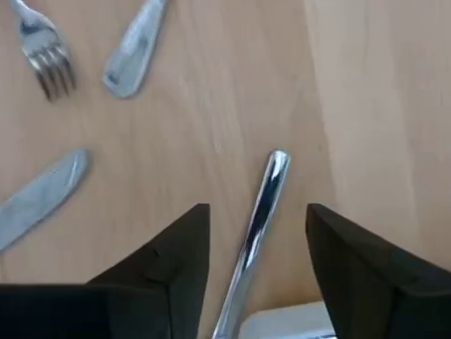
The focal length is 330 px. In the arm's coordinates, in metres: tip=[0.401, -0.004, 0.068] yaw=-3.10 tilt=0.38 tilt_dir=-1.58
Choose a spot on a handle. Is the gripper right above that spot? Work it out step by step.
Handle: at (263, 213)
Going straight down, the gripper lands at: (245, 196)
Error right in the picture ≈ 0.011 m
Error up in the picture ≈ -0.009 m
Picture right, in the arm's axes = (cos(yaw), sin(yaw)) = (cos(-3.10), sin(-3.10)) = (-0.999, -0.042)
Picture up, in the arm's axes = (-sin(yaw), cos(yaw)) = (0.042, -0.999)
Move = error right · picture right + error up · picture up = 0.011 · (-0.999, -0.042) + (-0.009) · (0.042, -0.999) = (-0.011, 0.009) m
Goal = tip + move = (0.401, -0.004) + (-0.011, 0.009) = (0.390, 0.005) m
Distance to move = √((-0.011)² + 0.009²) = 0.014 m
Lined up (within 0.02 m)? 0.014 < 0.02, so yes
